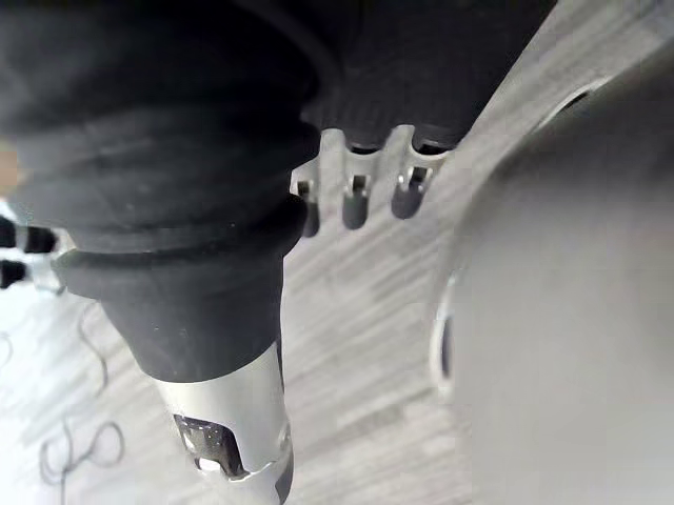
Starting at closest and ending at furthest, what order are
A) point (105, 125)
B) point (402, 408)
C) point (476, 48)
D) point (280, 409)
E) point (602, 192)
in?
point (105, 125), point (476, 48), point (280, 409), point (602, 192), point (402, 408)

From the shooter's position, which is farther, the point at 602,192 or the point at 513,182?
the point at 513,182

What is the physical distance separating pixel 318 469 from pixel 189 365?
79.1cm

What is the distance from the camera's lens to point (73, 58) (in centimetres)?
3.3

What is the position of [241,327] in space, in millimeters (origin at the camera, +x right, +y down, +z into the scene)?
(-19, 14, 69)

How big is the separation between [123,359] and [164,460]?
0.362m

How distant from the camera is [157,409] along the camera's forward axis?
96.2cm

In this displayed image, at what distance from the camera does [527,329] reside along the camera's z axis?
131 millimetres

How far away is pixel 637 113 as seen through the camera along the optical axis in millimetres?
110

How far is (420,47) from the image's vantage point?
61mm

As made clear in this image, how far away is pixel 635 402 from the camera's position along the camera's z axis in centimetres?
10.1

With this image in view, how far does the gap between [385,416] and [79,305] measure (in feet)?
4.128

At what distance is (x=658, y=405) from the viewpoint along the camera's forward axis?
9.6cm

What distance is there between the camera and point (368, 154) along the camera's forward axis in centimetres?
12.0

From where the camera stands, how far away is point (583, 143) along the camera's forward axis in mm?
122

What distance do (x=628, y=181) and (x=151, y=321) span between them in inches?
5.84

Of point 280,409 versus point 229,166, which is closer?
point 229,166

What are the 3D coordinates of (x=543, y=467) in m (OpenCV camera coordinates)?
(0.083, 0.079, 0.123)

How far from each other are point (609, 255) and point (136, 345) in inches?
5.67

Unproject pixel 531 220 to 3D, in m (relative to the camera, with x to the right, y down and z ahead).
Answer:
(0.084, -0.019, 0.134)

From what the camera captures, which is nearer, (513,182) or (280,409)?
(280,409)

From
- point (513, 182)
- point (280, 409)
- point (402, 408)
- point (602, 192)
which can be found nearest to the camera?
point (280, 409)

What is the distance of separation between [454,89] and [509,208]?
0.292 feet
